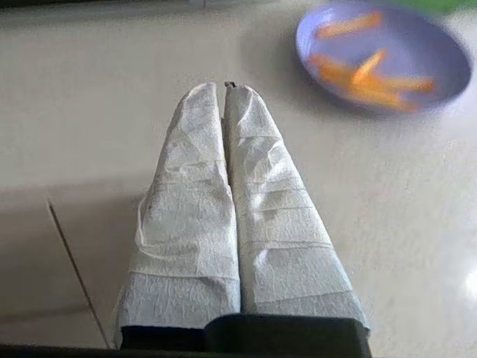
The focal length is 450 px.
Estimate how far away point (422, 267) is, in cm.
36.8
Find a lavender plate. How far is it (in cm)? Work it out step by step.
Location: (423, 51)
Edge pixels: (296, 34), (469, 81)
Size in pixels = √((469 − 296)² + (81 − 34)²) = 179 px
Real size ≈ 19.2 cm
Depth = focal length × real size ÷ size in pixels = 450 × 19.2 ÷ 179 = 48.3 cm
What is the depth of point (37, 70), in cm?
52.0
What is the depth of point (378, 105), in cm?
46.7
